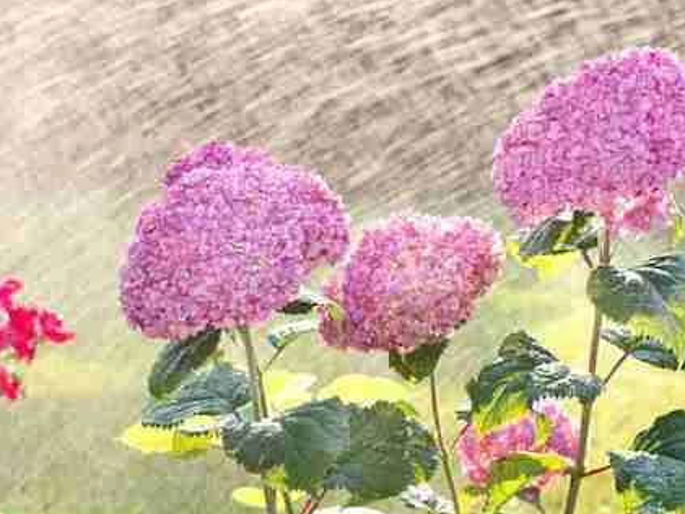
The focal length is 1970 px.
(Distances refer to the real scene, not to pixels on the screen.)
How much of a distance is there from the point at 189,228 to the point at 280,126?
970cm

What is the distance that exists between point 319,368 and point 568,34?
3962mm

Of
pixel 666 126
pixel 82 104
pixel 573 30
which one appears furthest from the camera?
pixel 82 104

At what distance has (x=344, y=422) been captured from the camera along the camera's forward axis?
81.3 inches

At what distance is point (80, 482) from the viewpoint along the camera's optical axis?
620 cm

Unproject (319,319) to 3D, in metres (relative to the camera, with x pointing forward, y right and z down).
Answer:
(2.29, -0.03, 0.07)

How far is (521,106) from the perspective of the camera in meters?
10.2

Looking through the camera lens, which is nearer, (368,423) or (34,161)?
(368,423)

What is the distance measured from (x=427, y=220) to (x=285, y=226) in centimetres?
24

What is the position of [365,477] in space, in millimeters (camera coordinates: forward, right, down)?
(2143, 25, 240)

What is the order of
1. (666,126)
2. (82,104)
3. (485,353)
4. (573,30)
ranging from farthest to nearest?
1. (82,104)
2. (573,30)
3. (485,353)
4. (666,126)

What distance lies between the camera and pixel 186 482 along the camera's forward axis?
19.9ft

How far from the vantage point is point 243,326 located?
6.80 feet

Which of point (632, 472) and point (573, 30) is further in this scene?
point (573, 30)

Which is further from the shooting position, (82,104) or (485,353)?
(82,104)

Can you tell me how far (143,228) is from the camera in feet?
6.73

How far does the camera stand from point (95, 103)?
43.2ft

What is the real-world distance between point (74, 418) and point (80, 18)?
637 centimetres

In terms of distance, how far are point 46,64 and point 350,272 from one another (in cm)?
1107

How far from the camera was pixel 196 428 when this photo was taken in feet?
7.19

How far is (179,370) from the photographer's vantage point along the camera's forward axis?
2.11m

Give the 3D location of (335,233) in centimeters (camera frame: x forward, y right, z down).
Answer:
(208, -1, -2)

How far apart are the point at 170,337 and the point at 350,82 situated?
10.2 meters
